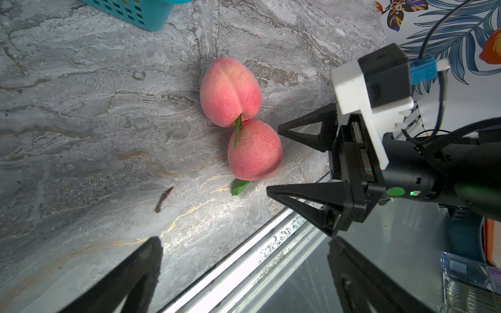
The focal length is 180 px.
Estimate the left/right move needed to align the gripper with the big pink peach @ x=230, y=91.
1.7 cm to the left
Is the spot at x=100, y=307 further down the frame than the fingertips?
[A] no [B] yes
B
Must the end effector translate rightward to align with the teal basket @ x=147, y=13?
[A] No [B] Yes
A
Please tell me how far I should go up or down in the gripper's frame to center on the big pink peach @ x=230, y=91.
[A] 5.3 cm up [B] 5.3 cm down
A
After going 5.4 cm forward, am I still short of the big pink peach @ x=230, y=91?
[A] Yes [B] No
A
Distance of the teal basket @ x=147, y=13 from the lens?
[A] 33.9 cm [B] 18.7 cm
B
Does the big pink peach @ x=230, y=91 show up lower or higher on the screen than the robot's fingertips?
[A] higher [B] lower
A
